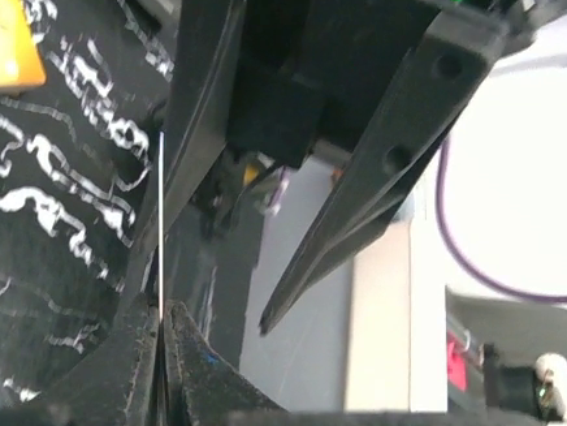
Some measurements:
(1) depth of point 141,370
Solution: 88 millimetres
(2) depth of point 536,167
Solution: 2453 millimetres
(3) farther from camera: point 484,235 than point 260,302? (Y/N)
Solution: Y
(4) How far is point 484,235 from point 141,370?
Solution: 2433 millimetres
